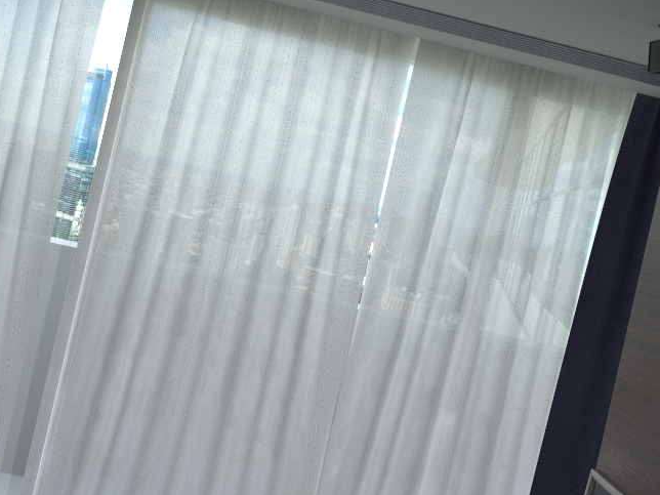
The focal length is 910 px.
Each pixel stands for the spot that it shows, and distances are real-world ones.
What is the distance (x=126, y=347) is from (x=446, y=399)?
1357 millimetres

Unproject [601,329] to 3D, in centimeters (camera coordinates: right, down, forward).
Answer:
(117, 35, 387)

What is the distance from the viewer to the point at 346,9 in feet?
11.5

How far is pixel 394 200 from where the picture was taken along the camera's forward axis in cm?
379

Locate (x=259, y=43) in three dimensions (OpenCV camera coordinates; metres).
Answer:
(-0.29, -0.84, 3.72)

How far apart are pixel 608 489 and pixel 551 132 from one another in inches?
67.6

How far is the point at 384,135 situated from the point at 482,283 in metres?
0.76

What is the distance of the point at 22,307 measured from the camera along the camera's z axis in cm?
377

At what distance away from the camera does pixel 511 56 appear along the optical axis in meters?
3.64

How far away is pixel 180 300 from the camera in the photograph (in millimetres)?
3728

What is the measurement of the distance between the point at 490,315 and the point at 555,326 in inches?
11.7

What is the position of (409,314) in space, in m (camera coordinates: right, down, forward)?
(0.33, 0.28, 3.80)

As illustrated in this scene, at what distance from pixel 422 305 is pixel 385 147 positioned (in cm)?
69

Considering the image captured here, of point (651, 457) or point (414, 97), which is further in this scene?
point (414, 97)

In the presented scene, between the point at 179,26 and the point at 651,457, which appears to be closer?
the point at 651,457

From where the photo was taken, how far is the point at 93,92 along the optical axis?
12.6 feet

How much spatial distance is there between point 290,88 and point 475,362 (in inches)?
54.5

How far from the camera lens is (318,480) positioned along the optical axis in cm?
384

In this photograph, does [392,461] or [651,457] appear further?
[392,461]

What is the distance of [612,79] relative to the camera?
3.63m

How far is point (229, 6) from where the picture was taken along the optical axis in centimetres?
370
